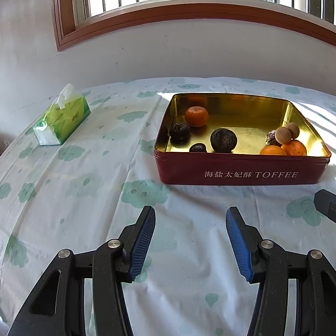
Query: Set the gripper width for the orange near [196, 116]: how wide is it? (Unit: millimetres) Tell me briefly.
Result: The estimated width of the orange near [196, 116] is 42 millimetres.
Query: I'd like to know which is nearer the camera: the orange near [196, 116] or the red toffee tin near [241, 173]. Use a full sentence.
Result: Of the orange near [196, 116] and the red toffee tin near [241, 173], the shallower in depth is the red toffee tin.
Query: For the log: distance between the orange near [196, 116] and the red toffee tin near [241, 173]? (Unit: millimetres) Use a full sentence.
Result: In the real scene, the orange near [196, 116] and the red toffee tin near [241, 173] are separated by 141 millimetres, point to point.
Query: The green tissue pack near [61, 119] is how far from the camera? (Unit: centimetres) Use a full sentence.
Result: In camera coordinates, the green tissue pack near [61, 119] has a depth of 29.3 centimetres.
